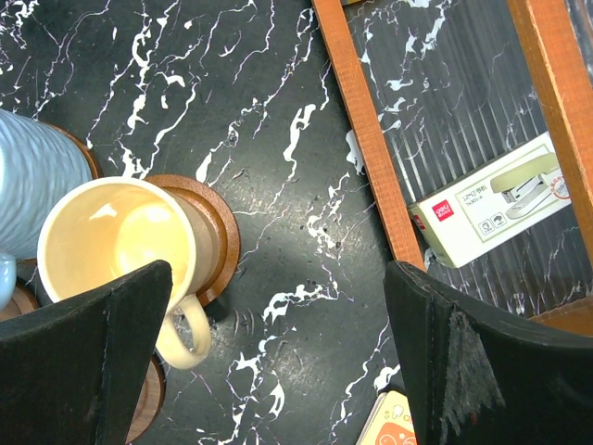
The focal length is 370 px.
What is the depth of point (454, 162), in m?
0.31
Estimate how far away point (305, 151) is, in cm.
30.2
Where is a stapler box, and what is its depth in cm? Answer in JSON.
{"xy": [517, 189], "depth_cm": 26.4}
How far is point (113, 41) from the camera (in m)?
0.29
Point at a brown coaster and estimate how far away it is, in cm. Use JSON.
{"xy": [186, 187], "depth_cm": 28.3}
